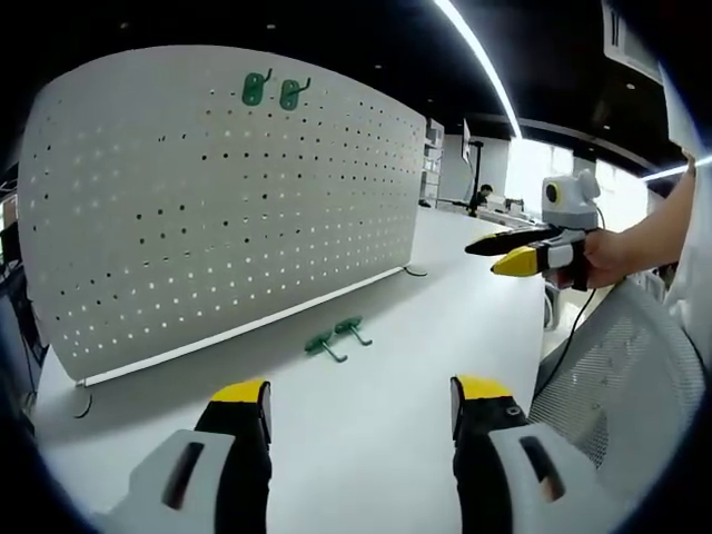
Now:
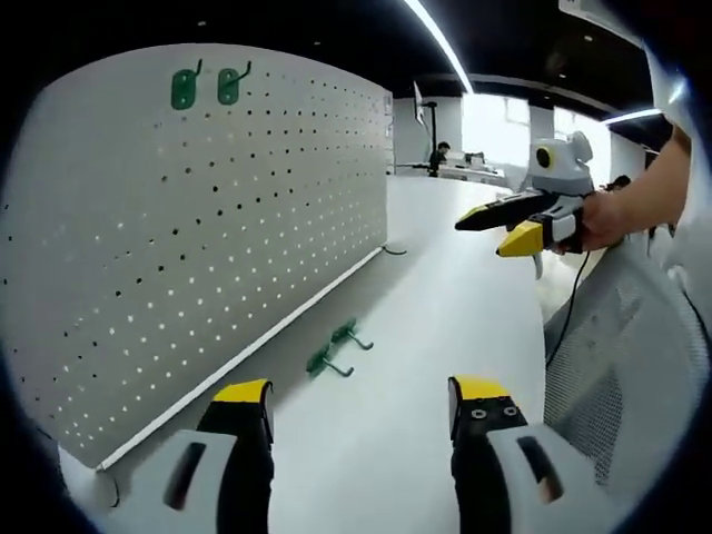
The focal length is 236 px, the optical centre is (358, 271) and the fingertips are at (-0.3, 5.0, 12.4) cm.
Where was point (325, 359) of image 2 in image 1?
[325, 344]
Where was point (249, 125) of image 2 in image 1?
[302, 130]
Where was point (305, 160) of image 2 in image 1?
[345, 171]
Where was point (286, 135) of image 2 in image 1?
[332, 145]
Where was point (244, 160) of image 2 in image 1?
[293, 159]
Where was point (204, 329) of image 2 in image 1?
[206, 296]
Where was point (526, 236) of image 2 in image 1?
[520, 258]
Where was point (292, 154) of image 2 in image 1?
[334, 162]
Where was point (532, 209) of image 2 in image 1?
[534, 238]
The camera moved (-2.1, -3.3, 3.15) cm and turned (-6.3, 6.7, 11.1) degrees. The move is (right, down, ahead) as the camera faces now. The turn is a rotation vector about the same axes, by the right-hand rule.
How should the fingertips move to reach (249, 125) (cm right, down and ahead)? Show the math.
In image 1: (302, 130)
Lens distortion: too large to triangulate
Depth by eye ≈ 19.8 cm
Right of the camera ≈ -11.8 cm
Down from the camera ≈ -15.8 cm
Offset = (right, down, depth) − fingertips = (-11.8, -15.8, 19.8) − (-0.3, 5.0, 12.4) = (-11.5, -20.8, 7.4) cm
Between the fingers? no
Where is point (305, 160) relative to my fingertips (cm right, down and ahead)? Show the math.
In image 1: (345, 171)
Lens distortion: too large to triangulate
Depth by eye ≈ 28.3 cm
Right of the camera ≈ -7.1 cm
Down from the camera ≈ -14.7 cm
Offset = (right, down, depth) − fingertips = (-7.1, -14.7, 28.3) − (-0.3, 5.0, 12.4) = (-6.8, -19.7, 15.9) cm
Between the fingers? no
